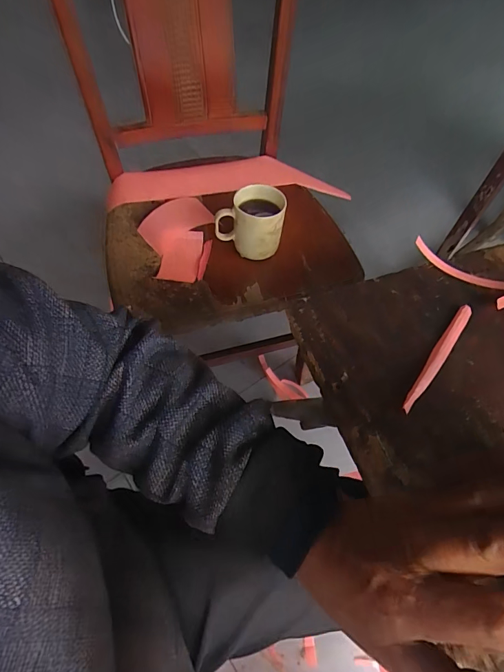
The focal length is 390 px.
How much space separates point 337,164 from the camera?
1070 mm

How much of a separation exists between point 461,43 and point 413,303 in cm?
81.4

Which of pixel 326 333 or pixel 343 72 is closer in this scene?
pixel 326 333

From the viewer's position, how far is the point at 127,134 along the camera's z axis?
78.9 cm

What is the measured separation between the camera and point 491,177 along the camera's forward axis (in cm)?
81.9

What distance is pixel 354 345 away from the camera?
1.311 ft

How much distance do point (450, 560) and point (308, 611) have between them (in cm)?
25.8

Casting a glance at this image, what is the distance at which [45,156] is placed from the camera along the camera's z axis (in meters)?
1.06

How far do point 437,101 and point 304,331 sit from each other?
39.09 inches

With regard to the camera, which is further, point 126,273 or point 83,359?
point 126,273

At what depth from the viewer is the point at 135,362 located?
298mm

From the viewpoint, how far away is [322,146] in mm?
974

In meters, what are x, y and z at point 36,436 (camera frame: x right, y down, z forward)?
(-0.142, 0.067, 0.256)

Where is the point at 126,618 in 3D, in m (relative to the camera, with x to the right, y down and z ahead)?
(-0.098, 0.221, 0.303)

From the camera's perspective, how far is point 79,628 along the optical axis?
19.4 cm

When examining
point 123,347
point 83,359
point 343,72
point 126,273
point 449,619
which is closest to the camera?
point 449,619

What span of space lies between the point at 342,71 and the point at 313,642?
1100mm

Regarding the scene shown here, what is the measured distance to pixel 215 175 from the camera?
33.70 inches

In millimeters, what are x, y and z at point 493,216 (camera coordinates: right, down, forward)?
(767, -379, 1230)

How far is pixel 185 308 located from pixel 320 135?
590 millimetres

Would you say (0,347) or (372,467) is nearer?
(0,347)

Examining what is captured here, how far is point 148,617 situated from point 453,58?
124.8 cm

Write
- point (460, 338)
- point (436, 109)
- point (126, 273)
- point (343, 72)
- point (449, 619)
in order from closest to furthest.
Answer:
1. point (449, 619)
2. point (460, 338)
3. point (126, 273)
4. point (343, 72)
5. point (436, 109)
